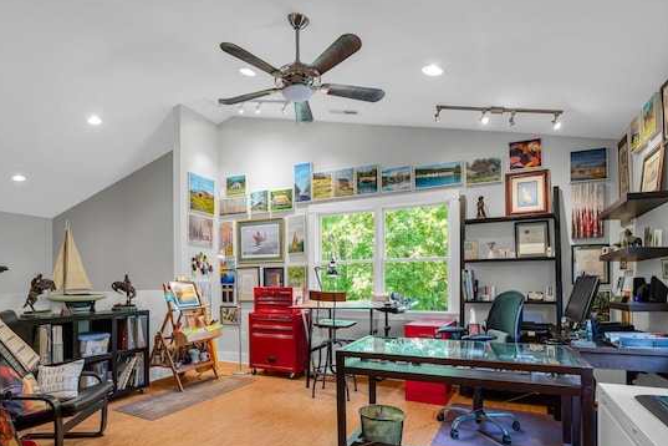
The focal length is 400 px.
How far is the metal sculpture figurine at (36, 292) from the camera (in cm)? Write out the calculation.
Opposite edges: (51, 279), (23, 308)
Physical size: about 35.7 cm
Apparent size = sqrt((51 - 23)^2 + (308 - 279)^2) = 40 px
Depth = focal length * physical size / apparent size = 400 * 35.7 / 40 = 357.0 cm
